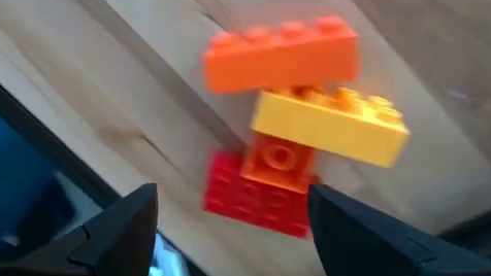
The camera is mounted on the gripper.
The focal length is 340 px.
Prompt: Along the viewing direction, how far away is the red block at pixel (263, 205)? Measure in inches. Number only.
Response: 7

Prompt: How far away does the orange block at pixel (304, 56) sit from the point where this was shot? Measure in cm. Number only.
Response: 14

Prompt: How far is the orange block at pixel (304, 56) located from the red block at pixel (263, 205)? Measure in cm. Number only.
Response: 8

